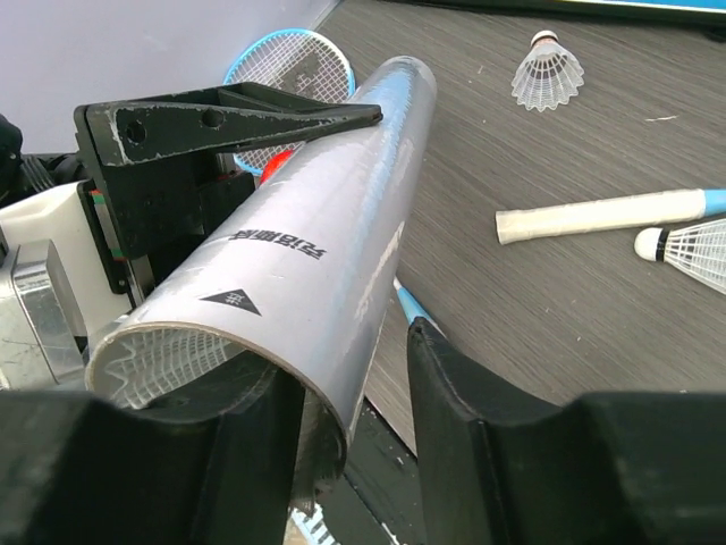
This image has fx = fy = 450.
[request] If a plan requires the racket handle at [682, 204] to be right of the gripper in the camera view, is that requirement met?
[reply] yes
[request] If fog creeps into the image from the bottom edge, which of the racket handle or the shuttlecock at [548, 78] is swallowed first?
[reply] the racket handle
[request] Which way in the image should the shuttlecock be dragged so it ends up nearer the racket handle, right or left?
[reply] right
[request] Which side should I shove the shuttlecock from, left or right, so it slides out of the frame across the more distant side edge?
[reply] right
